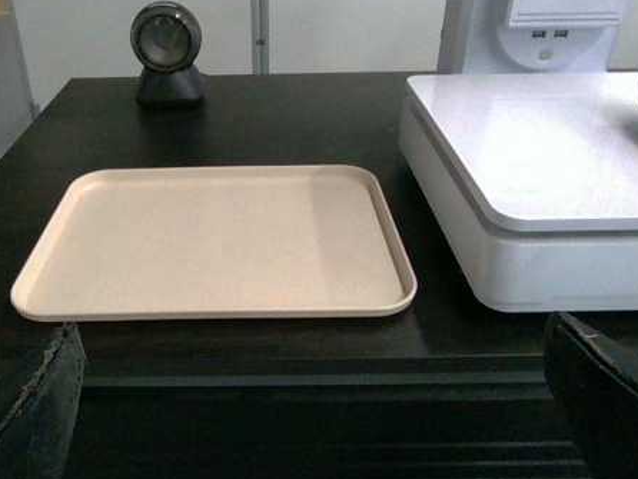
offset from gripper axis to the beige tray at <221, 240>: left: 4 centimetres, down: 21 centimetres
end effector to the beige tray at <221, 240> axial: 34 centimetres
